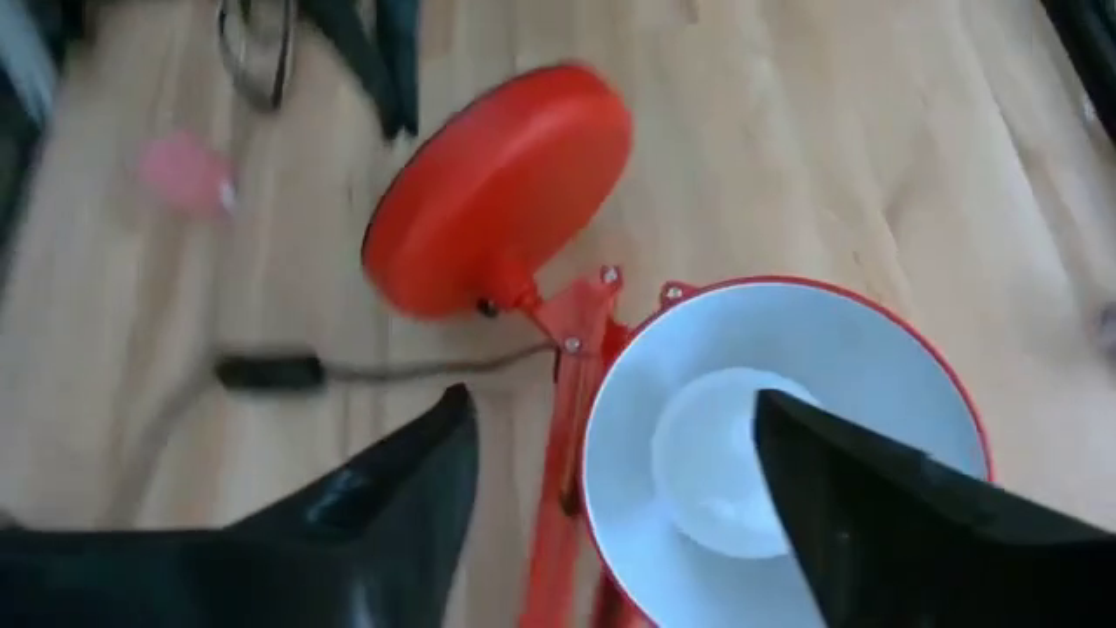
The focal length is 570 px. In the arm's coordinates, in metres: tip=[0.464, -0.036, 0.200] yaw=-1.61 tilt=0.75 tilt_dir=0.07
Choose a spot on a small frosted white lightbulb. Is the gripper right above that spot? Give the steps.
Small frosted white lightbulb: at (726, 457)
Where the gripper would land: (622, 467)
Gap right in the picture ≈ 0.035 m
Gap up in the picture ≈ 0.003 m
Picture right, in the arm's axes = (cos(yaw), sin(yaw)) = (cos(-1.61), sin(-1.61)) = (-0.039, -0.999)
Picture up, in the arm's axes = (-sin(yaw), cos(yaw)) = (0.999, -0.039)
Move = gap right × picture right + gap up × picture up = 0.035 × (-0.039, -0.999) + 0.003 × (0.999, -0.039) = (0.002, -0.035) m
New position = tip + move = (0.464, -0.036) + (0.002, -0.035) = (0.466, -0.071) m
Distance to move = √(0.002² + (-0.035)²) = 0.035 m
Lined up (within 0.02 m)? 0.035 ≥ 0.02, so no
